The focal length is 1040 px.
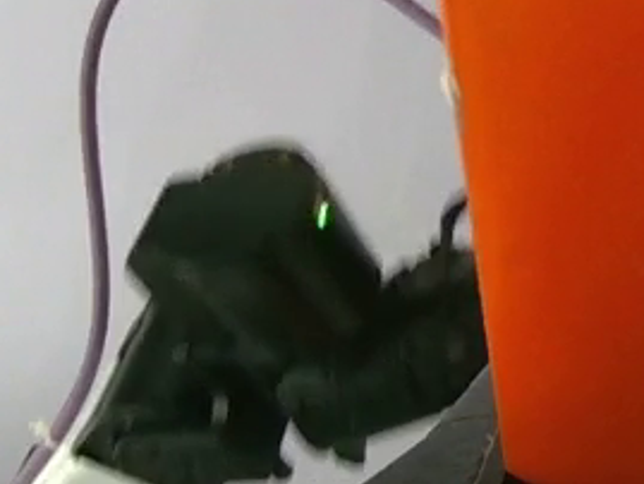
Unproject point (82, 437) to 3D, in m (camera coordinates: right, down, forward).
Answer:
(-0.089, 0.076, 0.439)

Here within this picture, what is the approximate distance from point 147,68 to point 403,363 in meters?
0.582

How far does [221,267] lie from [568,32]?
28.5cm

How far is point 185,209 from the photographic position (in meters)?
0.356

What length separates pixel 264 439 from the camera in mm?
404

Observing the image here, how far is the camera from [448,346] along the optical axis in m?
0.363

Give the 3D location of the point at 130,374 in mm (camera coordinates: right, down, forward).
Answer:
(-66, 48, 409)

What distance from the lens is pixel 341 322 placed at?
35.6 centimetres

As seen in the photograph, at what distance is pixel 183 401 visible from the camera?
0.401m

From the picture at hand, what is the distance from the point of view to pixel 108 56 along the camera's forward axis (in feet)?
2.940

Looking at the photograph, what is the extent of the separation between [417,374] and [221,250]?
0.083 m

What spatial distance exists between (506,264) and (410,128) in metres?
0.826

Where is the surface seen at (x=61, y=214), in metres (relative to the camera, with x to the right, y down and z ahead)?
(-0.205, -0.023, 0.930)

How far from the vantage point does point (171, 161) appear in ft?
2.992

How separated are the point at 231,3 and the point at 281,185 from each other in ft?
1.851

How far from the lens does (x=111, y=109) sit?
0.906 m

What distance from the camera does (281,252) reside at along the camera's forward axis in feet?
1.102
